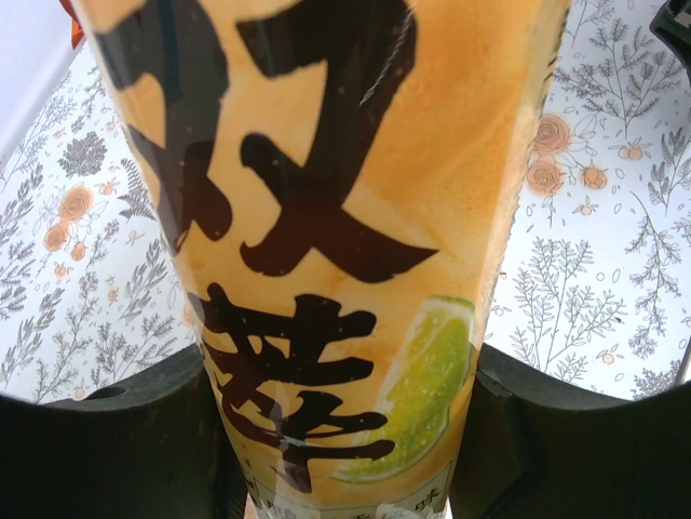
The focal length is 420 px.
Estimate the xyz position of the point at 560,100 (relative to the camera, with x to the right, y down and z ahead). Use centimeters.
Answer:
(19.6, -14.3, 37.4)

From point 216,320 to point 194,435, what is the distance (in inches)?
1.07

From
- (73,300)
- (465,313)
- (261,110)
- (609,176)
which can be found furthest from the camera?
(73,300)

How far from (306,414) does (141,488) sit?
0.027 m

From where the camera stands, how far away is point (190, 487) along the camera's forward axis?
78 millimetres

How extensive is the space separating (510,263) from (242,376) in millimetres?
315

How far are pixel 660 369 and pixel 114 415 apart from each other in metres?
0.366

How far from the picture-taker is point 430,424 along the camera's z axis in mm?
79

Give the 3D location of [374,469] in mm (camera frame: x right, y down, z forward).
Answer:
(6, 40, 81)

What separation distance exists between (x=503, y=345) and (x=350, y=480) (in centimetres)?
28.0

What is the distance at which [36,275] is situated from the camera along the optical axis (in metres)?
0.451

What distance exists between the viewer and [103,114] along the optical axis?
49.1cm

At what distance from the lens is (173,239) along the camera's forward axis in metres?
0.064

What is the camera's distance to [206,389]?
0.283ft

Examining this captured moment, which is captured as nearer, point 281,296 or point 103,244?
point 281,296

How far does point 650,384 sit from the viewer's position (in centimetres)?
30.3

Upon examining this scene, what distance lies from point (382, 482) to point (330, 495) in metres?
0.011

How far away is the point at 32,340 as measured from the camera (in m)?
0.430

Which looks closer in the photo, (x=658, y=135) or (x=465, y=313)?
(x=465, y=313)

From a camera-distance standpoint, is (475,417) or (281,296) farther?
(475,417)

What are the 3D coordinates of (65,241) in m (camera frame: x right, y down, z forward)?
(-0.299, -0.020, 0.453)

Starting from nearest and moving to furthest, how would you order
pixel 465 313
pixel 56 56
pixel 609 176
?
pixel 465 313, pixel 609 176, pixel 56 56

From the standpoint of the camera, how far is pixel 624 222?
336mm
